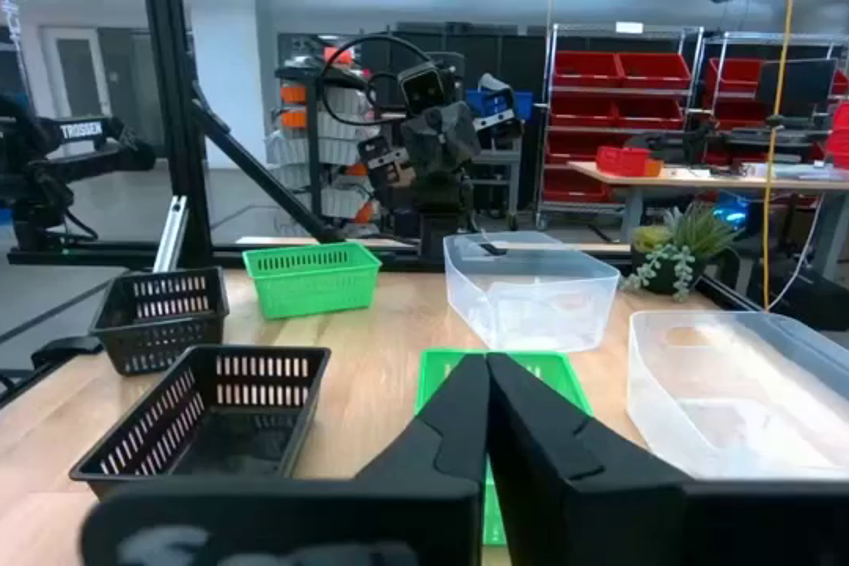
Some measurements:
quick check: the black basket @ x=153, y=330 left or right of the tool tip Looks like left.
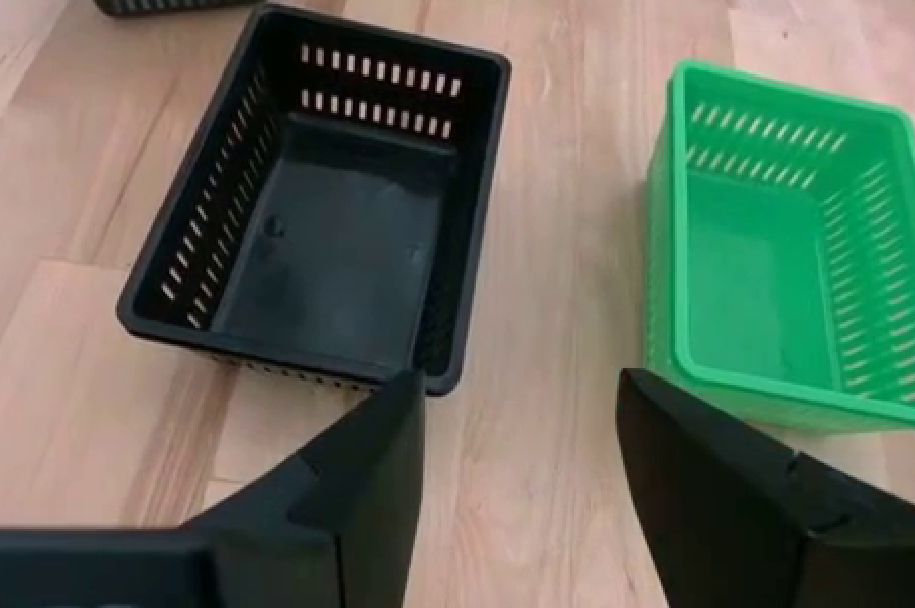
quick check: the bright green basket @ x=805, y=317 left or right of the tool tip Looks like right.
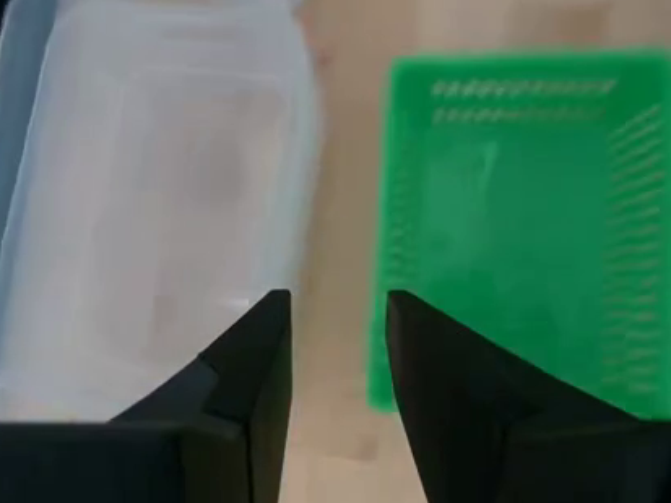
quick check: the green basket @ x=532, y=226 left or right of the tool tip Looks like right.
